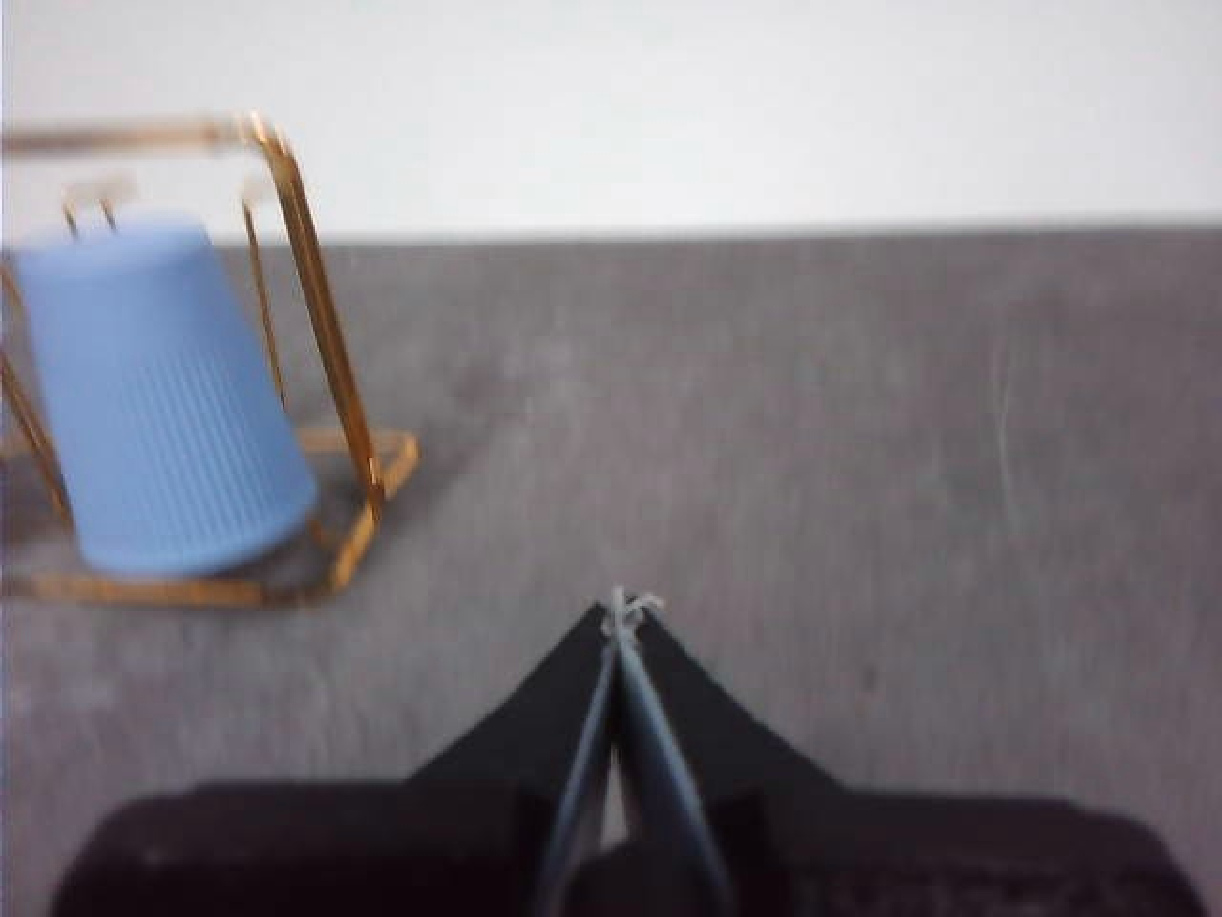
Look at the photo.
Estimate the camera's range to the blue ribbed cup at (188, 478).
Close to 286 mm.
